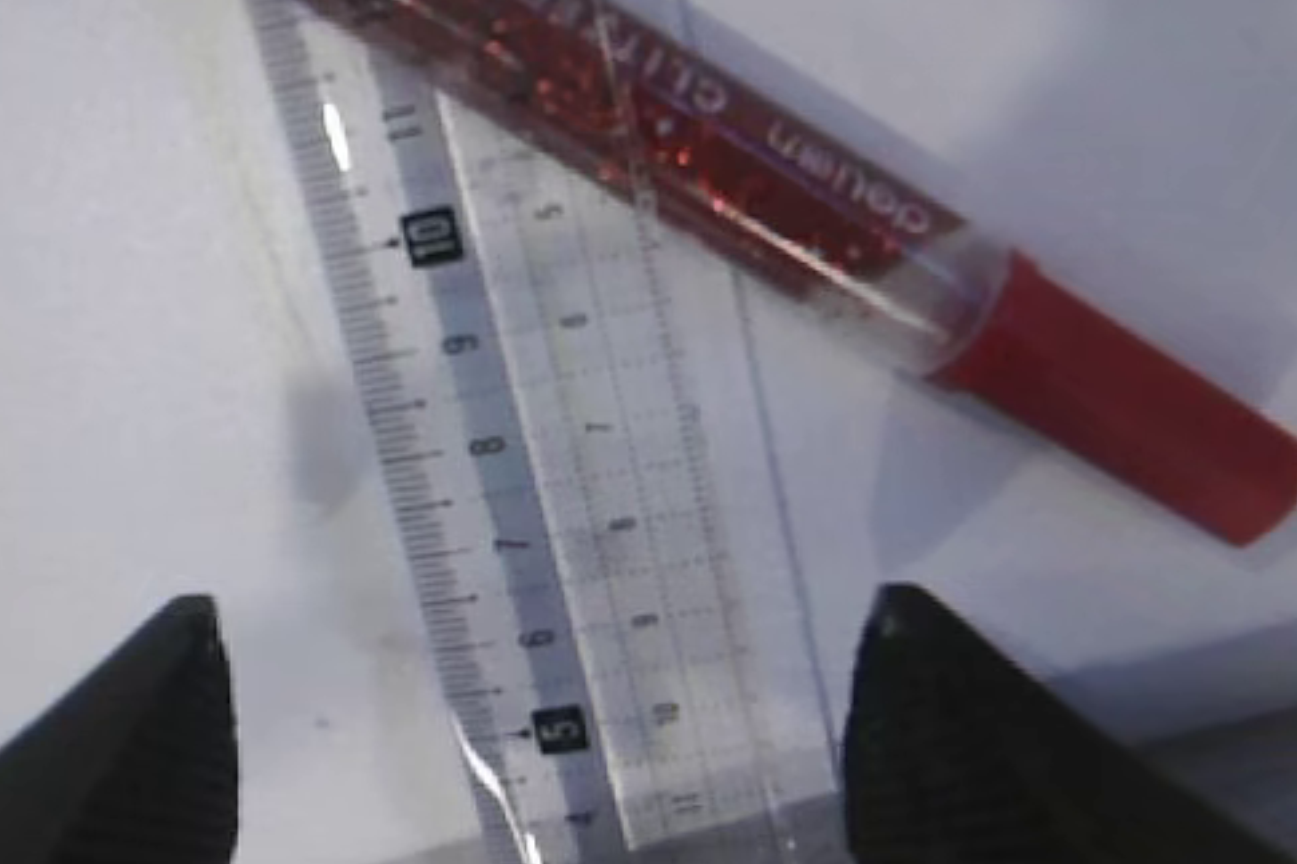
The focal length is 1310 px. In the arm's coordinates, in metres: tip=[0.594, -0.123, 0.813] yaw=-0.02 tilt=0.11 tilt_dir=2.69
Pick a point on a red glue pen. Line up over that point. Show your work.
Red glue pen: at (755, 164)
Where the gripper would land: (539, 608)
Gap right in the picture ≈ 0.018 m
Gap up in the picture ≈ 0.042 m
Picture right, in the arm's axes = (cos(yaw), sin(yaw)) = (cos(-0.02), sin(-0.02)) = (1.000, -0.020)
Picture up, in the arm's axes = (-sin(yaw), cos(yaw)) = (0.020, 1.000)
Move = gap right × picture right + gap up × picture up = 0.018 × (1.000, -0.020) + 0.042 × (0.020, 1.000) = (0.019, 0.042) m
Goal = tip + move = (0.594, -0.123) + (0.019, 0.042) = (0.613, -0.081) m
Length of the move = √(0.019² + 0.042²) = 0.046 m
Lined up to begin with (within 0.02 m)? 0.046 ≥ 0.02, so no
